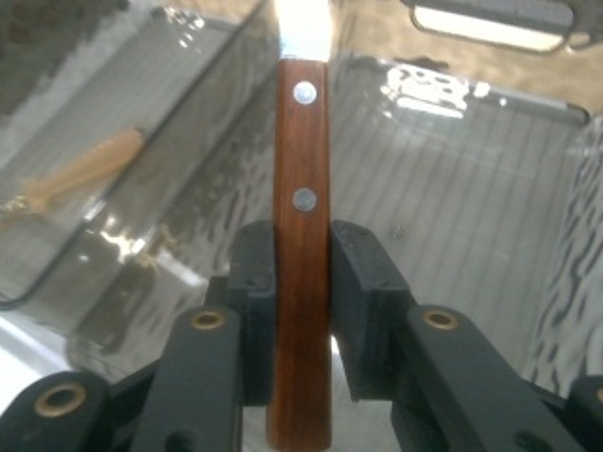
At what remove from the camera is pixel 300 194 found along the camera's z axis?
0.09m

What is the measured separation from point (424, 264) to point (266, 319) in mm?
165

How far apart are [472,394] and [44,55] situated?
31.6 centimetres

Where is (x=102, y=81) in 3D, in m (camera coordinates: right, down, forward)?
(-0.151, -0.109, 0.297)

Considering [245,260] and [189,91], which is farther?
[189,91]

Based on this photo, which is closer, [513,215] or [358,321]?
[358,321]

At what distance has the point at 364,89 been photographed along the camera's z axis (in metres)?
0.28

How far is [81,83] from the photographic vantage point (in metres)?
0.29

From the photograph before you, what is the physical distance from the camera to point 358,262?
0.08 metres

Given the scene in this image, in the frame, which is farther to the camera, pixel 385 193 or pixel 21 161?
pixel 21 161

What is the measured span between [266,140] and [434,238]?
0.10 meters

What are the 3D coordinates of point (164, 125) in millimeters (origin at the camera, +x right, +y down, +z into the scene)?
(-59, -44, 172)

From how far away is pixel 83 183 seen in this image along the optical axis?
24.5 centimetres

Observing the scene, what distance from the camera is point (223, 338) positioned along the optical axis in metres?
0.06

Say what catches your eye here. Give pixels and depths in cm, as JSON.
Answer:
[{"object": "riveted handle", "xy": [300, 189], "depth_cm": 8.9}]

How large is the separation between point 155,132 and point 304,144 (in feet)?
0.34

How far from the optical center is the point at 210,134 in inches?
8.30

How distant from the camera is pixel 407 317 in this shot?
0.231ft
